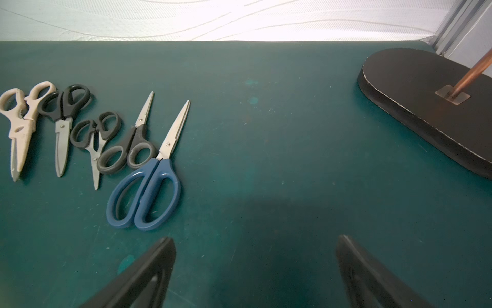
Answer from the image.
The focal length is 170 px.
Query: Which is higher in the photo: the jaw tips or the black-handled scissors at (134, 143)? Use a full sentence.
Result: In the photo, the black-handled scissors at (134, 143) appears higher than the jaw tips.
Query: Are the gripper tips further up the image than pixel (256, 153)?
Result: No.
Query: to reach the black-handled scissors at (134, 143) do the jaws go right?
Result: no
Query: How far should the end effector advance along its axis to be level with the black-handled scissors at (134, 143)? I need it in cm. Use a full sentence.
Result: Looking down the gripper's axis, the fingertips are behind the black-handled scissors at (134, 143) by 13.6 centimetres.
